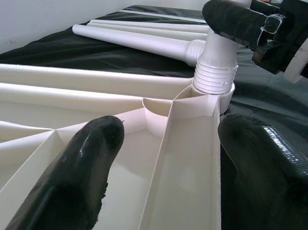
i need the depth for the corner socket at column 212, row 88
[centimeters] Roughly is fine. Say it as you would aloud. twenty-five centimetres
i need the depth for pixel column 280, row 168
[centimeters] Roughly is fine. Say it as you would aloud. six centimetres
i need the depth for pixel column 33, row 131
[centimeters] Roughly is fine. Say it as you would aloud. twenty-three centimetres
i need the depth for pixel column 166, row 107
[centimeters] Roughly is fine. Say it as you would aloud. twenty-five centimetres
i need the depth for pixel column 7, row 44
[centimeters] Roughly is fine. Say it as you would aloud. forty-eight centimetres
i need the depth for pixel column 34, row 125
[centimeters] Roughly is fine. Say it as you would aloud. twenty-five centimetres
What distance is pixel column 25, row 56 from the camera at? [centimeters] Roughly is fine. Say it as you would aloud. forty-seven centimetres
camera to pixel column 38, row 156 distance pls
[centimeters] Roughly is fine. Say it as you would aloud. nineteen centimetres
